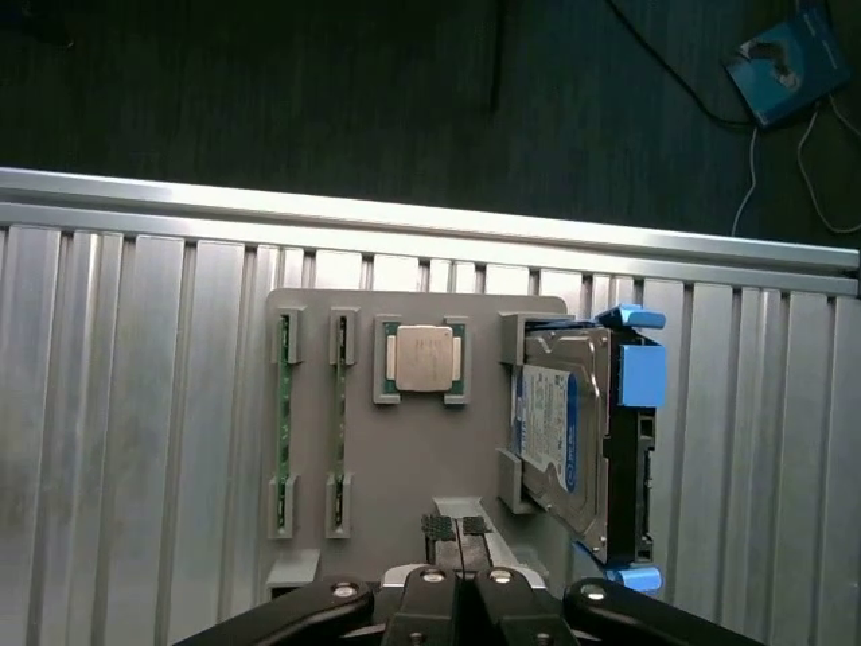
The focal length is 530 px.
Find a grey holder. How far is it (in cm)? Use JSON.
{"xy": [404, 456], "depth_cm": 36.0}
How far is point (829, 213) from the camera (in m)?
1.36
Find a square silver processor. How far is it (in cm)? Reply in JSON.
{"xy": [421, 360], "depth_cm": 35.0}
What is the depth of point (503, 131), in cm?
125.0
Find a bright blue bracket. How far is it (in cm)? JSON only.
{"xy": [634, 370], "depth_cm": 22.0}
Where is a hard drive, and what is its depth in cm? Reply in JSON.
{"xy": [560, 431], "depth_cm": 27.2}
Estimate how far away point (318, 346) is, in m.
0.36
